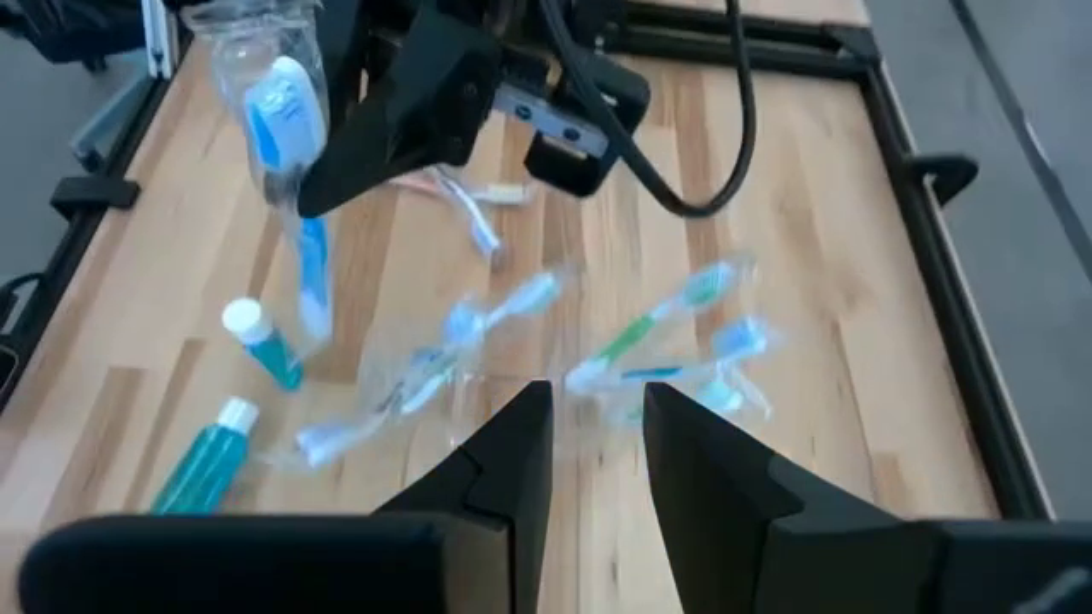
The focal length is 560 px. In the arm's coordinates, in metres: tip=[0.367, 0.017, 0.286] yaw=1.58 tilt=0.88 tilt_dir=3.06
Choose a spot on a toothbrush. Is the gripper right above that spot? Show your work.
Toothbrush: at (710, 282)
Where the gripper would land: (510, 558)
Gap right in the image: about 0.086 m
Gap up in the image: about 0.111 m
Image right, in the arm's axes = (cos(yaw), sin(yaw)) = (cos(1.58), sin(1.58)) = (-0.009, 1.000)
Image up, in the arm's axes = (-sin(yaw), cos(yaw)) = (-1.000, -0.009)
Move = gap right * image right + gap up * image up = 0.086 * (-0.009, 1.000) + 0.111 * (-1.000, -0.009) = (-0.112, 0.085) m
Goal = tip + move = (0.367, 0.017) + (-0.112, 0.085) = (0.255, 0.102) m
Distance to move = sqrt((-0.112)^2 + 0.085^2) = 0.141 m
Lined up (within 0.02 m)? 0.141 >= 0.02, so no
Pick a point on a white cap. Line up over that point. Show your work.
White cap: at (244, 318)
Where the gripper would land: (510, 558)
Gap right in the image: about -0.167 m
Gap up in the image: about 0.119 m
Image right, in the arm's axes = (cos(yaw), sin(yaw)) = (cos(1.58), sin(1.58)) = (-0.009, 1.000)
Image up, in the arm's axes = (-sin(yaw), cos(yaw)) = (-1.000, -0.009)
Move = gap right * image right + gap up * image up = -0.167 * (-0.009, 1.000) + 0.119 * (-1.000, -0.009) = (-0.117, -0.168) m
Goal = tip + move = (0.367, 0.017) + (-0.117, -0.168) = (0.250, -0.151) m
Distance to move = sqrt((-0.117)^2 + (-0.168)^2) = 0.205 m
Lined up to begin with (within 0.02 m)? 0.205 >= 0.02, so no
